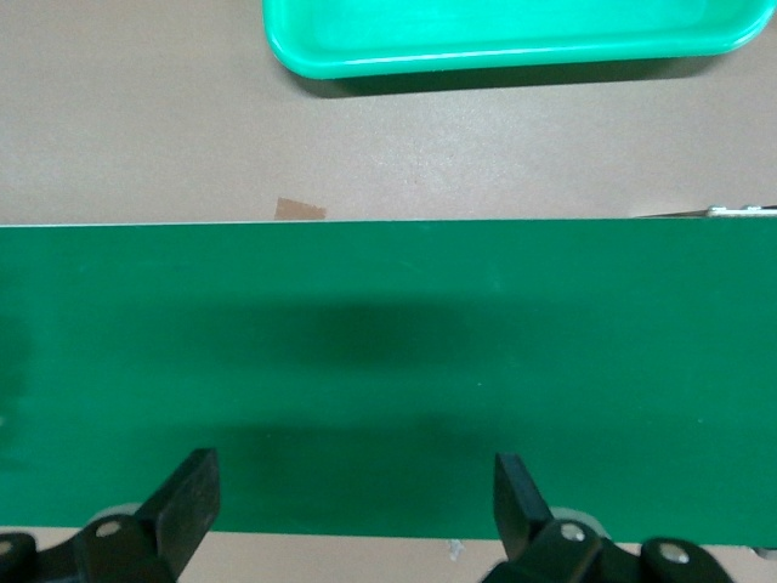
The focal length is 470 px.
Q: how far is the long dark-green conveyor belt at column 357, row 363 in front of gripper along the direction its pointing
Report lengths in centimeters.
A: 5.0 cm
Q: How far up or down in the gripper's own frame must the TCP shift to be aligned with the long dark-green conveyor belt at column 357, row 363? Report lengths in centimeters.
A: 2.3 cm up
